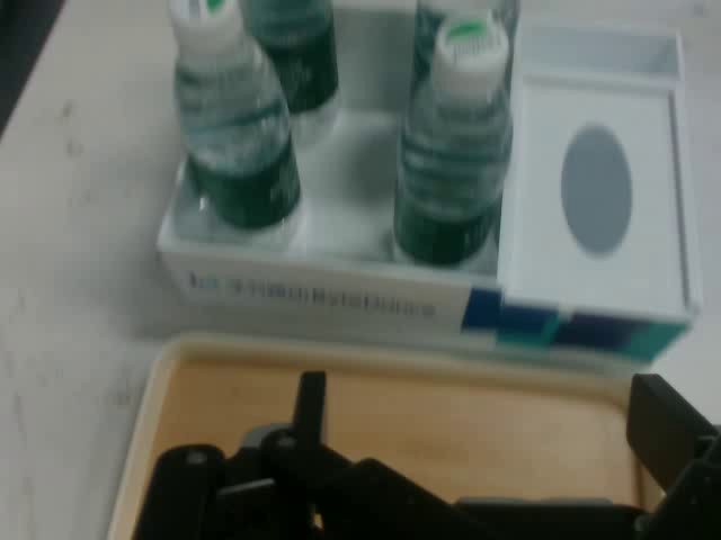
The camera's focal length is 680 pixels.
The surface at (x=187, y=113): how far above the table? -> Its height is 13.8 centimetres.
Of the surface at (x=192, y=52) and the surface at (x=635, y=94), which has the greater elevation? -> The surface at (x=192, y=52) is higher.
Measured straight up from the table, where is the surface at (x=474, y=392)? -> Its height is 0.0 centimetres.
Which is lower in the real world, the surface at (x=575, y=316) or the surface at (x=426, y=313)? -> It's the surface at (x=426, y=313).
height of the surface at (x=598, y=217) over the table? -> It's 7.1 centimetres up.
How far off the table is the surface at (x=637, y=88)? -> Its height is 7.9 centimetres.
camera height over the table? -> It's 41.0 centimetres up.
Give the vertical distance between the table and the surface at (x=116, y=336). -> It's 0.0 centimetres up.
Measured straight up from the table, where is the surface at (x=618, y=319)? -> It's 6.1 centimetres up.
